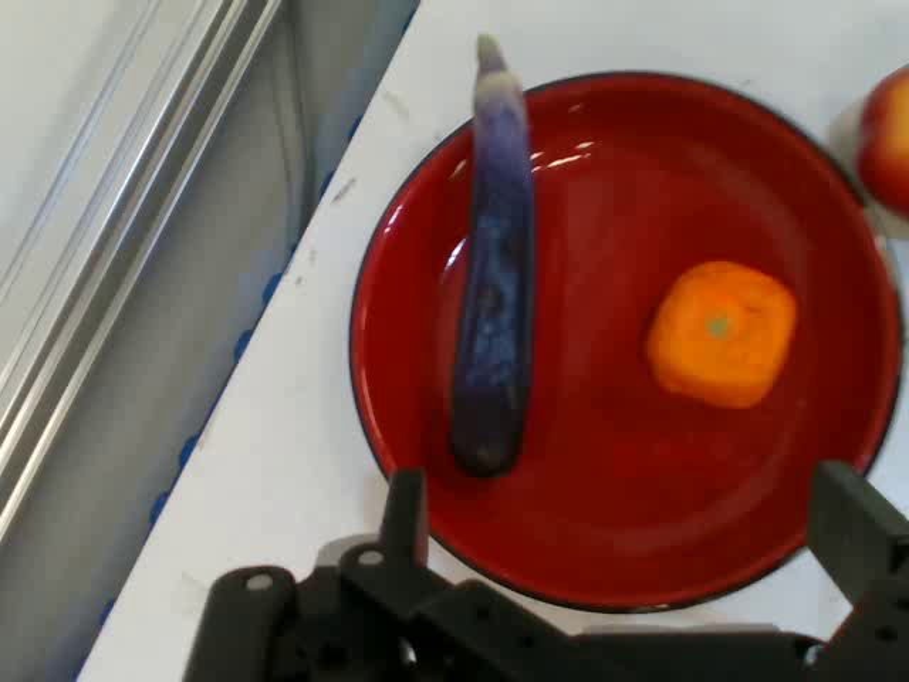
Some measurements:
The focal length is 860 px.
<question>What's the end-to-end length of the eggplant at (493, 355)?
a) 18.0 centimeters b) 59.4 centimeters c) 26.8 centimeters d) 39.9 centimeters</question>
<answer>a</answer>
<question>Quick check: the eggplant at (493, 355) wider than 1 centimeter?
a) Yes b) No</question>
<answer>a</answer>
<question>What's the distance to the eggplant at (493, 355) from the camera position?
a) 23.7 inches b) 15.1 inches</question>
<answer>b</answer>
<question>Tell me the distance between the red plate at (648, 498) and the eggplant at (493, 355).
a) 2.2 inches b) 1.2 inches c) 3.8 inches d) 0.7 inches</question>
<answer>c</answer>
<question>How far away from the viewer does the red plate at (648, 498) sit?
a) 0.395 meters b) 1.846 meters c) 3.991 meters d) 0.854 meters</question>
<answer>a</answer>
